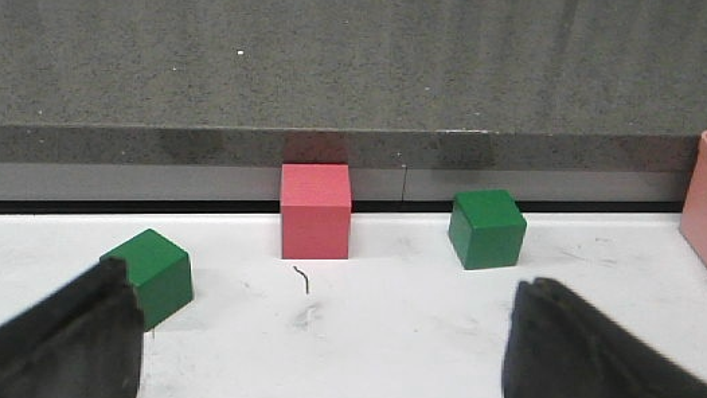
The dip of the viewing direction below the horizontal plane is 38°.
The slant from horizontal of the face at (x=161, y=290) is 88°.
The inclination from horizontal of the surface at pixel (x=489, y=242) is 89°.
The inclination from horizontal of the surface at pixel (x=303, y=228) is 89°.
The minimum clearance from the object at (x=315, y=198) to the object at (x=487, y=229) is 92 mm.
